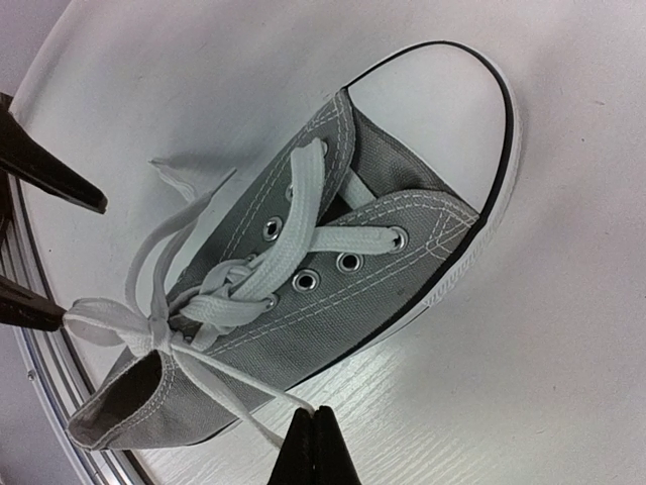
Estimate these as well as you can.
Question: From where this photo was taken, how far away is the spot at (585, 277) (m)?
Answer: 0.120 metres.

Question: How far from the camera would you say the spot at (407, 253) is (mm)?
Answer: 116 millimetres.

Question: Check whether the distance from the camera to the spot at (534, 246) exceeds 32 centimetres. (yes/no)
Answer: No.

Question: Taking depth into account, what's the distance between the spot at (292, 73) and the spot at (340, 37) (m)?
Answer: 0.035 metres.

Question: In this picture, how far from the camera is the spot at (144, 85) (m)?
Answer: 0.235 metres.

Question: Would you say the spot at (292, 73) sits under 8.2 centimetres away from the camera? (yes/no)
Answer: No.

